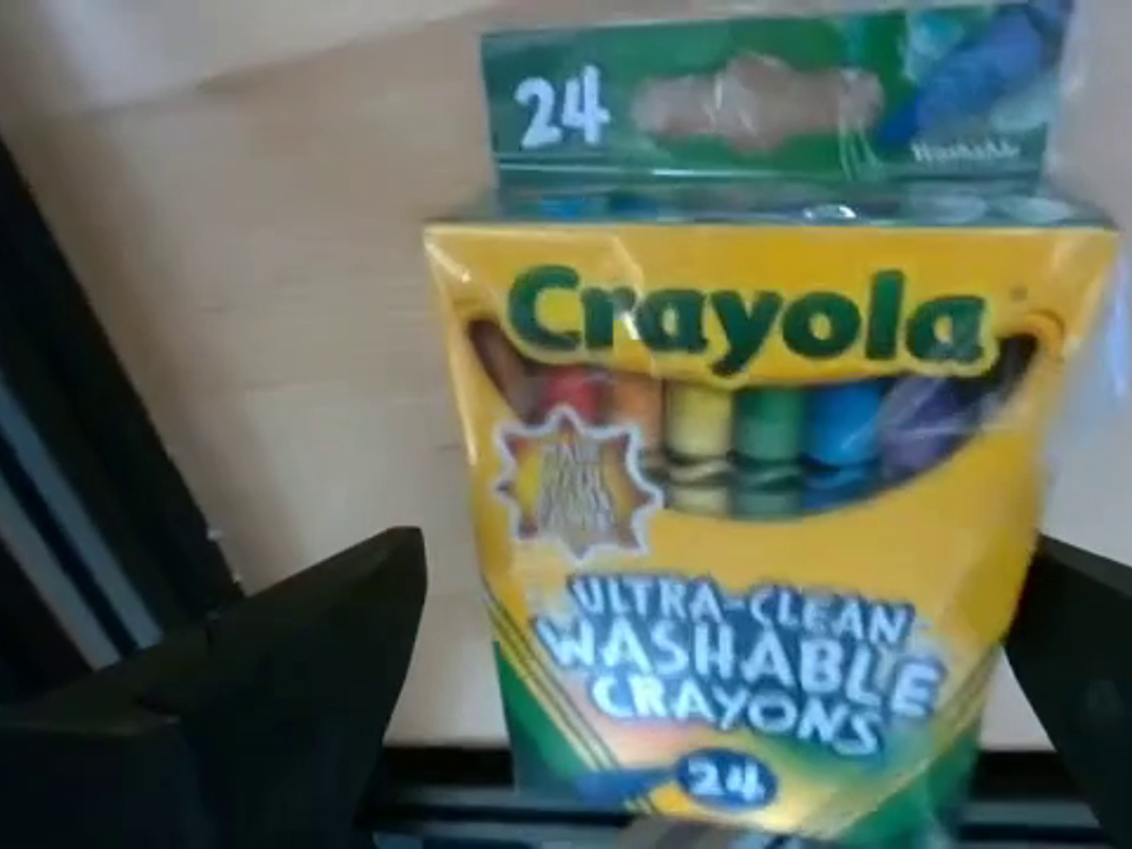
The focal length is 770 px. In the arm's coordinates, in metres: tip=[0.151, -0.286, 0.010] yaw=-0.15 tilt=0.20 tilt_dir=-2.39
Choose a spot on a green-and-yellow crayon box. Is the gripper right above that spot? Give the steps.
Green-and-yellow crayon box: pixel (762, 378)
Spot straight below the gripper: (690, 565)
Gap right in the image ≈ 0.007 m
Gap up in the image ≈ 0.031 m
Image right, in the arm's axes = (cos(yaw), sin(yaw)) = (cos(-0.15), sin(-0.15)) = (0.989, -0.149)
Image up, in the arm's axes = (-sin(yaw), cos(yaw)) = (0.149, 0.989)
Move = gap right × image right + gap up × image up = 0.007 × (0.989, -0.149) + 0.031 × (0.149, 0.989) = (0.012, 0.030) m
New position = tip + move = (0.151, -0.286) + (0.012, 0.030) = (0.163, -0.256) m
Distance to move = √(0.012² + 0.030²) = 0.032 m
Lined up (within 0.02 m)? 0.032 ≥ 0.02, so no
